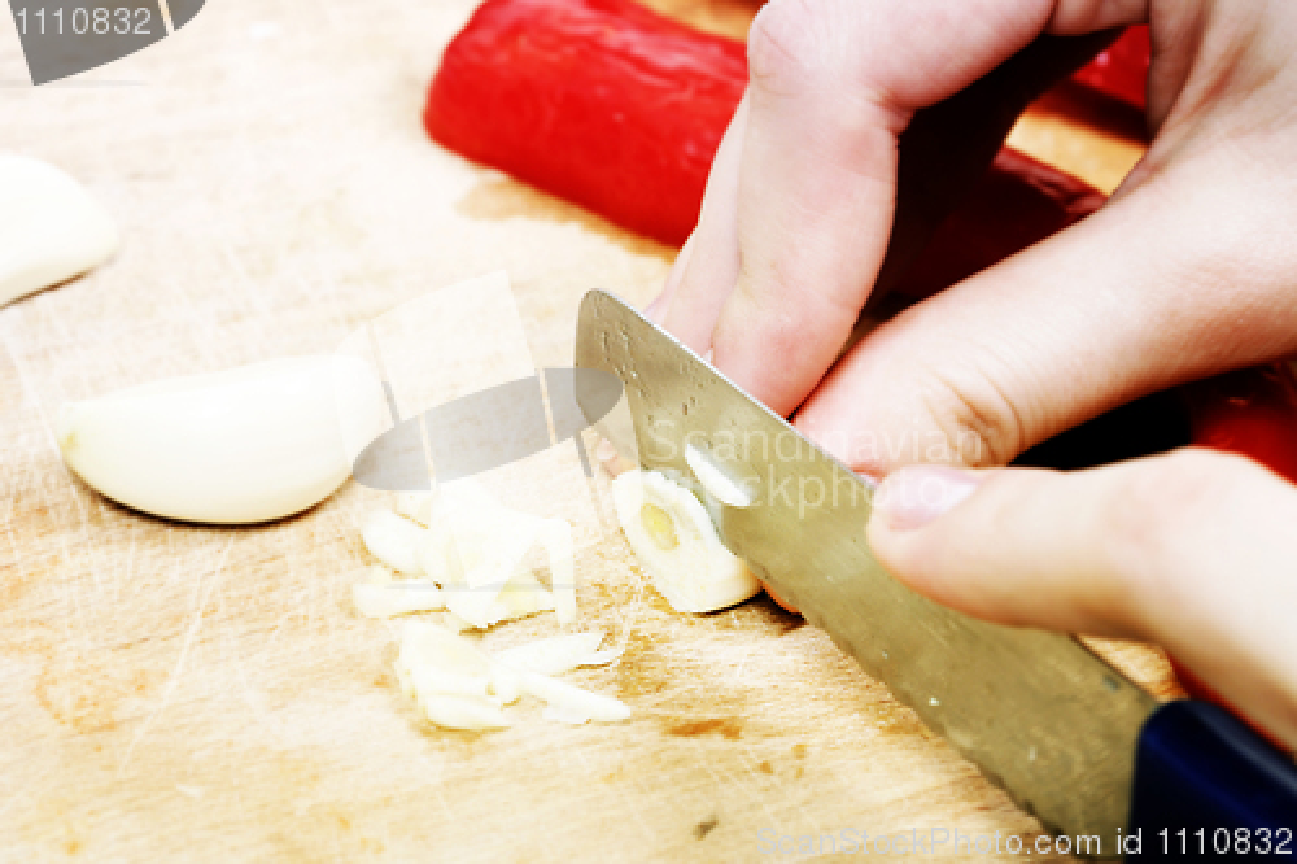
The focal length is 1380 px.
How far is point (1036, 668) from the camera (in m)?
0.112
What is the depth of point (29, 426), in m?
0.156
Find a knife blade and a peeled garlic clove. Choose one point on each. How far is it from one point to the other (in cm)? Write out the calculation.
Knife blade: at (857, 603), depth ≈ 12.5 cm
Peeled garlic clove: at (226, 439), depth ≈ 14.1 cm
Gap across the image ≈ 6.4 cm
Depth gap = 14.1 - 12.5 = 1.6 cm
Straight-line distance = √(gap across the image² + depth gap²) = √(6.4² + 1.6²) = 6.6 cm
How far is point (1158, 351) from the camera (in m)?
0.130
